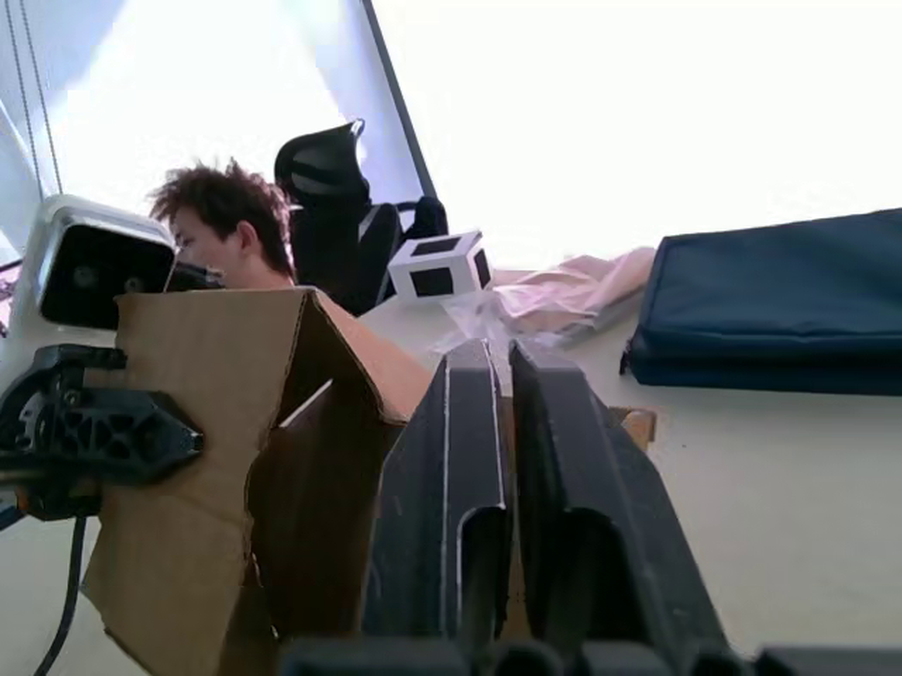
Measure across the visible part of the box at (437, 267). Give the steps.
Real span ~ 13.6 cm
Edges: (391, 274), (486, 261)
Span in pixels = sqrt((486 - 391)**2 + (274 - 261)**2) = 96 px
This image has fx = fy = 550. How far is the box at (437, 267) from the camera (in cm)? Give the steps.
Depth = focal length * real span / span in pixels = 550 * 13.6 / 96 = 77.9 cm
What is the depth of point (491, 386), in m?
0.077
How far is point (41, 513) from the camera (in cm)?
18.1
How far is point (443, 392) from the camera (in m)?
0.077
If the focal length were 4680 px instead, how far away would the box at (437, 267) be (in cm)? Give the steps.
Depth = focal length * real span / span in pixels = 4680 * 13.6 / 96 = 663.0 cm
